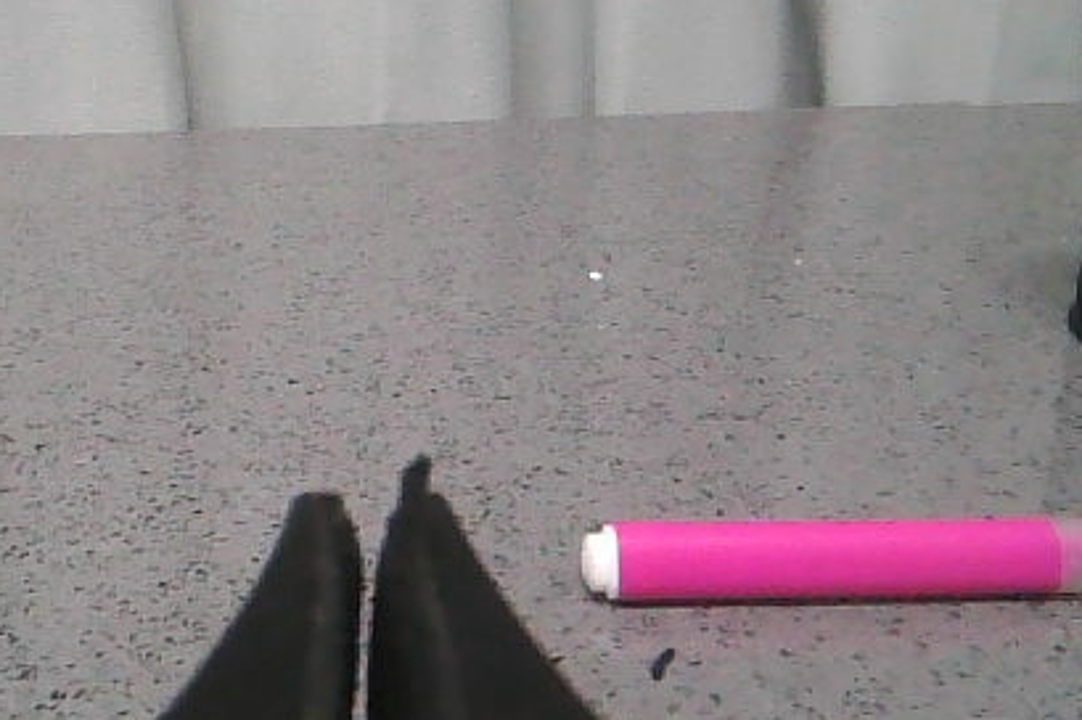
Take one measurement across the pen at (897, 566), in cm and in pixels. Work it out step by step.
Physical span ~ 1.6 cm
Opposite edges: (897, 518), (898, 595)
Apparent span = sqrt((898 - 897)**2 + (595 - 518)**2) = 77 px
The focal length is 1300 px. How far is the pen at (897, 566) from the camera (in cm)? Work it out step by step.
Depth = focal length * physical span / apparent span = 1300 * 1.6 / 77 = 27.0 cm
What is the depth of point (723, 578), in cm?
27.3
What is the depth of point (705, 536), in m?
0.28
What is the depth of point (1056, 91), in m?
0.65
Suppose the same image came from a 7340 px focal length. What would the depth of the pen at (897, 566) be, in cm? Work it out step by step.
Depth = focal length * physical span / apparent span = 7340 * 1.6 / 77 = 152.5 cm
